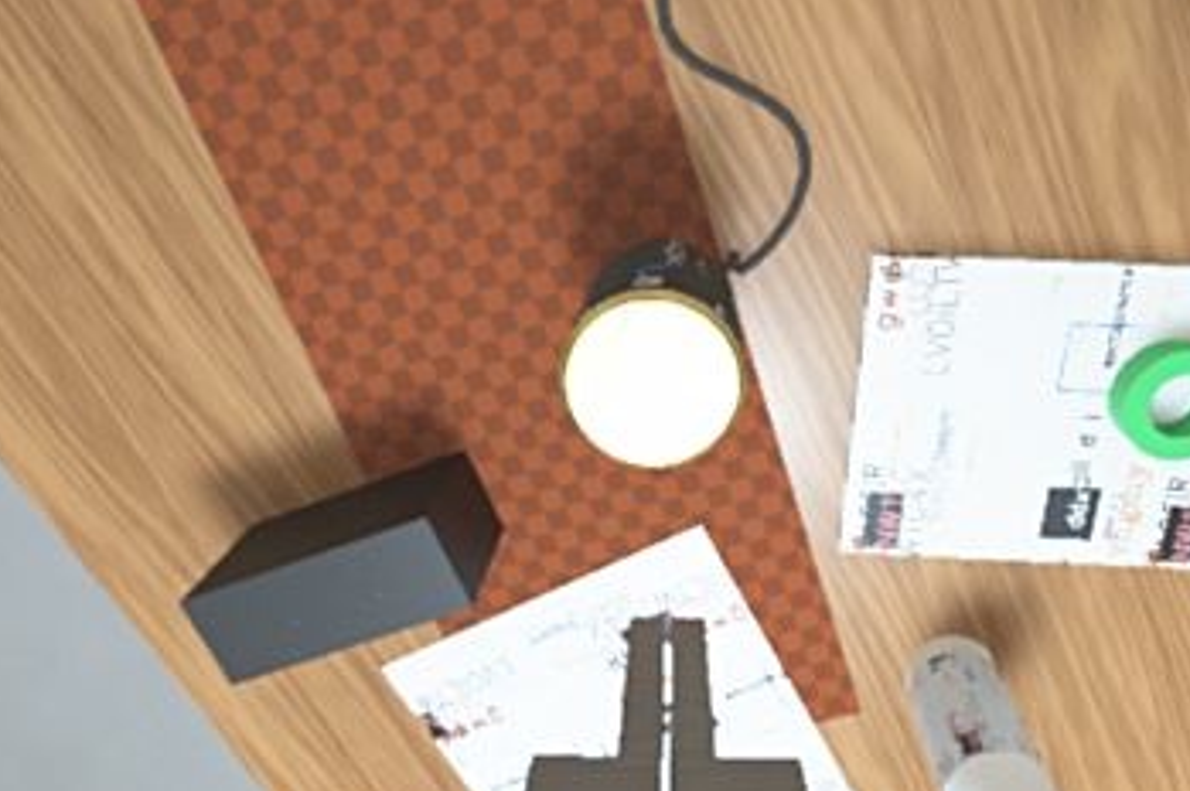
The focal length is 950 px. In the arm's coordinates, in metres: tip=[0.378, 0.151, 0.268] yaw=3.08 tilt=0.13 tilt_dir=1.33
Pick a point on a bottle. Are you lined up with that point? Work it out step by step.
Bottle: at (987, 762)
Spot straight below the gripper: (683, 345)
Gap right in the picture ≈ 0.146 m
Gap up in the picture ≈ -0.203 m
Picture right, in the arm's axes = (cos(yaw), sin(yaw)) = (cos(3.08), sin(3.08)) = (-0.998, 0.062)
Picture up, in the arm's axes = (-sin(yaw), cos(yaw)) = (-0.062, -0.998)
Move = gap right × picture right + gap up × picture up = 0.146 × (-0.998, 0.062) + (-0.203) × (-0.062, -0.998) = (-0.133, 0.212) m
Target = tip + move = (0.378, 0.151) + (-0.133, 0.212) = (0.245, 0.363) m
Length of the move = √((-0.133)² + 0.212²) = 0.250 m
Lined up (within 0.02 m)? 0.250 ≥ 0.02, so no
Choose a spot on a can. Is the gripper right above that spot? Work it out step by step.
Can: at (656, 356)
Spot straight below the gripper: (683, 345)
Gap right in the picture ≈ -0.010 m
Gap up in the picture ≈ -0.004 m
Picture right, in the arm's axes = (cos(yaw), sin(yaw)) = (cos(3.08), sin(3.08)) = (-0.998, 0.062)
Picture up, in the arm's axes = (-sin(yaw), cos(yaw)) = (-0.062, -0.998)
Move = gap right × picture right + gap up × picture up = -0.010 × (-0.998, 0.062) + (-0.004) × (-0.062, -0.998) = (0.010, 0.003) m
Target = tip + move = (0.378, 0.151) + (0.010, 0.003) = (0.388, 0.154) m
Length of the move = √(0.010² + 0.003²) = 0.010 m
Lined up (within 0.02 m)? 0.010 < 0.02, so yes
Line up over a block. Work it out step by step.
Block: at (349, 571)
Spot straight below the gripper: (683, 345)
Gap right in the picture ≈ -0.154 m
Gap up in the picture ≈ -0.121 m
Picture right, in the arm's axes = (cos(yaw), sin(yaw)) = (cos(3.08), sin(3.08)) = (-0.998, 0.062)
Picture up, in the arm's axes = (-sin(yaw), cos(yaw)) = (-0.062, -0.998)
Move = gap right × picture right + gap up × picture up = -0.154 × (-0.998, 0.062) + (-0.121) × (-0.062, -0.998) = (0.161, 0.111) m
Target = tip + move = (0.378, 0.151) + (0.161, 0.111) = (0.539, 0.262) m
Length of the move = √(0.161² + 0.111²) = 0.196 m
Lined up to begin with (within 0.02 m)? 0.196 ≥ 0.02, so no
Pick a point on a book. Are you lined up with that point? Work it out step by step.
Book: at (1038, 434)
Spot straight below the gripper: (683, 345)
Gap right in the picture ≈ 0.179 m
Gap up in the picture ≈ -0.074 m
Picture right, in the arm's axes = (cos(yaw), sin(yaw)) = (cos(3.08), sin(3.08)) = (-0.998, 0.062)
Picture up, in the arm's axes = (-sin(yaw), cos(yaw)) = (-0.062, -0.998)
Move = gap right × picture right + gap up × picture up = 0.179 × (-0.998, 0.062) + (-0.074) × (-0.062, -0.998) = (-0.174, 0.085) m
Target = tip + move = (0.378, 0.151) + (-0.174, 0.085) = (0.204, 0.236) m
Length of the move = √((-0.174)² + 0.085²) = 0.194 m
Lined up (within 0.02 m)? 0.194 ≥ 0.02, so no
